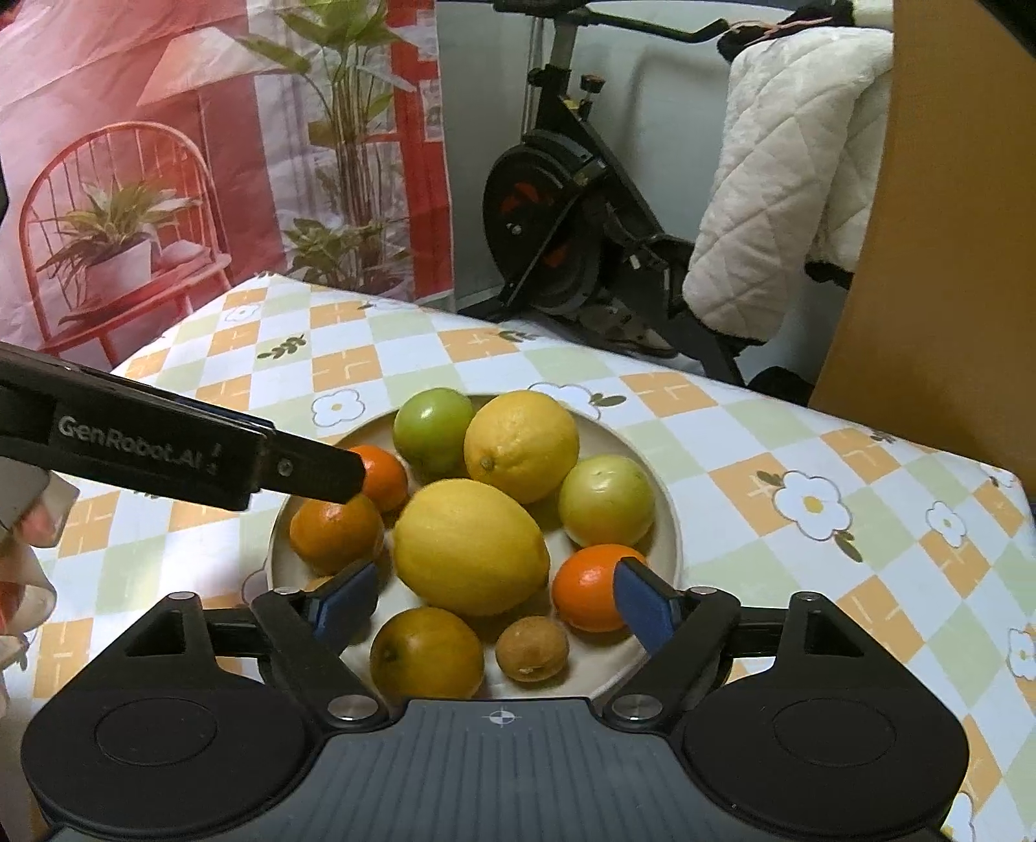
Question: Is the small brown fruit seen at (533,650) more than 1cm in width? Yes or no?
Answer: Yes.

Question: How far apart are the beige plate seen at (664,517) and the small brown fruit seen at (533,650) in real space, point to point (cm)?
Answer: Straight line: 9.4cm.

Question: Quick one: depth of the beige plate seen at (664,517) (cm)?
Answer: Depth: 22.3cm.

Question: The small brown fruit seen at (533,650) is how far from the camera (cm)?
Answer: Somewhere near 17.4cm.

